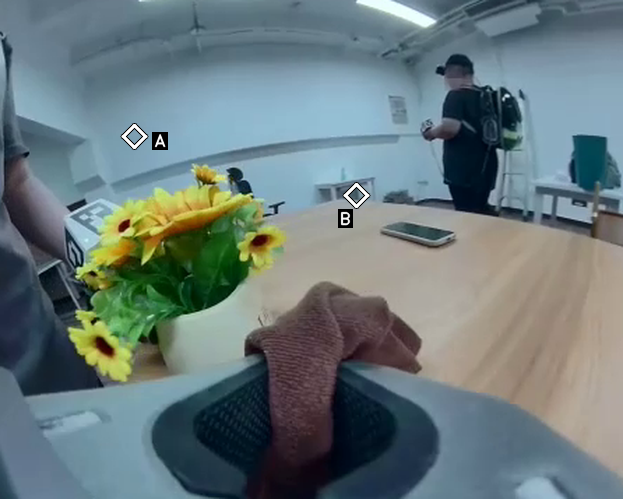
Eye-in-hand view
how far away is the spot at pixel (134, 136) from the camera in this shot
214 centimetres
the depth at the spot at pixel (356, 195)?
373 centimetres
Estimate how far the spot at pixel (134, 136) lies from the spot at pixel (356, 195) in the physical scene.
368 centimetres
